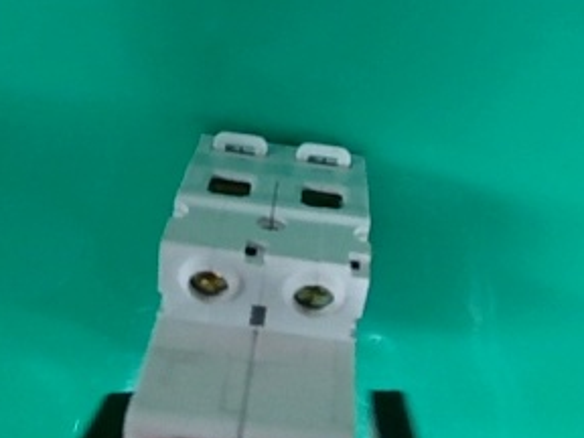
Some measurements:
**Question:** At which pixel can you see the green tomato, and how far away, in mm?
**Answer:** green tomato not visible

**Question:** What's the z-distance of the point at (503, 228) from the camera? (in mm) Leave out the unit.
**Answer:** 176

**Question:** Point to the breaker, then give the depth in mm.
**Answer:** (256, 343), 136 mm

